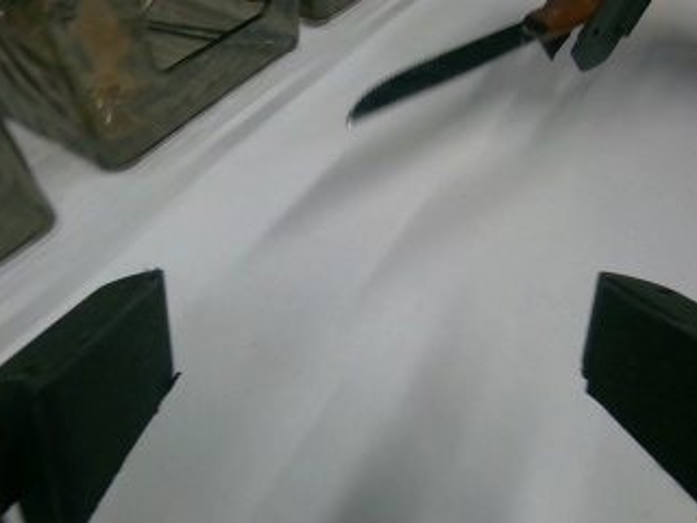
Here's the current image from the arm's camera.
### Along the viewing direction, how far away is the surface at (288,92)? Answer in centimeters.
The camera is 25.9 cm from the surface at (288,92).

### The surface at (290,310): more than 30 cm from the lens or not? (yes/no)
no

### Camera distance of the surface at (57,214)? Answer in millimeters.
Its depth is about 192 mm.

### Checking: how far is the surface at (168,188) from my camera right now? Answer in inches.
8.1 in or so.

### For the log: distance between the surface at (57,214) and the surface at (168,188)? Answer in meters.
Estimated: 0.046 m.

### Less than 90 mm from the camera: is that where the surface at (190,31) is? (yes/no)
no

